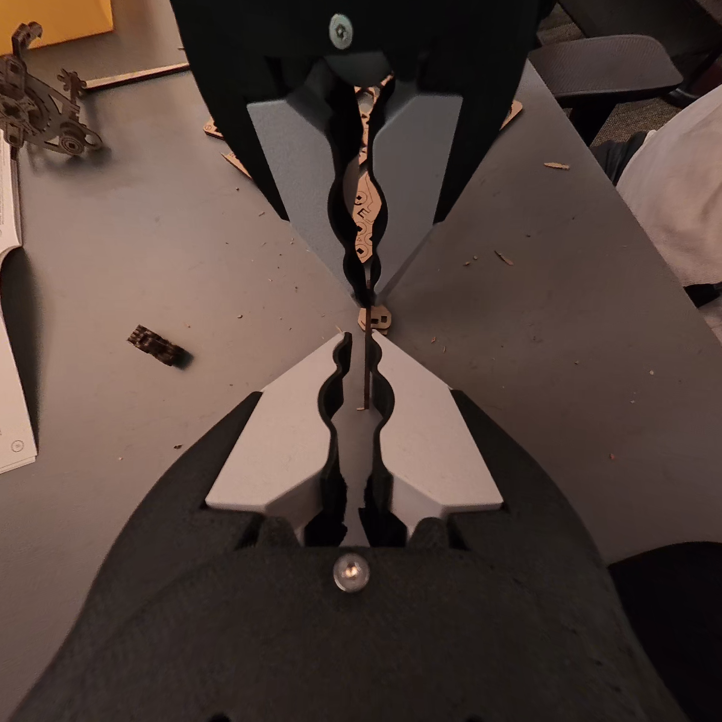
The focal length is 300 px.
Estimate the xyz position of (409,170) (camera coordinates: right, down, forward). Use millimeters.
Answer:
(16, -63, 101)

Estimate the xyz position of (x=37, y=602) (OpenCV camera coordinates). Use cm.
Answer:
(-16.1, 12.0, 15.1)

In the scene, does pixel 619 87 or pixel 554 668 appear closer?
pixel 554 668

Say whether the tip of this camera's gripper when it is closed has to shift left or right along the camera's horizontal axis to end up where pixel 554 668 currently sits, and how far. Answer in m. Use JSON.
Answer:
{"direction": "right", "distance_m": 0.026}

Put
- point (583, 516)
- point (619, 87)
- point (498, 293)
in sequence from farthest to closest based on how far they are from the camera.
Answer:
point (619, 87) → point (498, 293) → point (583, 516)

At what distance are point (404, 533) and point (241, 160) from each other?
0.582 ft

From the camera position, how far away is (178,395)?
0.177 metres

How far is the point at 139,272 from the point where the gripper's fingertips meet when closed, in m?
0.159

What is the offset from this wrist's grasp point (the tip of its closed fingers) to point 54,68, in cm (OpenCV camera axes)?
(-25.6, -23.1, 10.1)

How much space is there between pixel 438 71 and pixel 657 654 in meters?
0.225

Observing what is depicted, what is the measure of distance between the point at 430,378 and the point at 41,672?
228mm

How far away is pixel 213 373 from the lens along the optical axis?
180 mm

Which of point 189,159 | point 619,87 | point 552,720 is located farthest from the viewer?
point 619,87

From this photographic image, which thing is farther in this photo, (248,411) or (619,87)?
(619,87)

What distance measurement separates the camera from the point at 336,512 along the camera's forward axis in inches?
6.23

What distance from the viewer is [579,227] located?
0.653ft

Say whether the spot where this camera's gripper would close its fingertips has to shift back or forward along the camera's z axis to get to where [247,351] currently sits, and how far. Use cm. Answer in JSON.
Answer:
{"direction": "forward", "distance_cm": 3.1}

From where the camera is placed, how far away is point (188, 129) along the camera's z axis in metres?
0.232

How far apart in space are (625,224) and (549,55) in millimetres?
357

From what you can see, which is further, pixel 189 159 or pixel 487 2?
pixel 189 159

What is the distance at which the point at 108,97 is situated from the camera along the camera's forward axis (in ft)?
0.797

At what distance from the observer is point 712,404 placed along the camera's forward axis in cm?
16.7

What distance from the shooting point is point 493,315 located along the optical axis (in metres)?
0.185

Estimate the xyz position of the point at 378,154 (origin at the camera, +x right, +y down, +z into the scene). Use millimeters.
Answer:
(6, -67, 98)

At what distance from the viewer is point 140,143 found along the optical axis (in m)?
0.229

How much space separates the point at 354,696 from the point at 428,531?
0.086ft

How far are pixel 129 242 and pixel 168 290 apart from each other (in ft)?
0.163
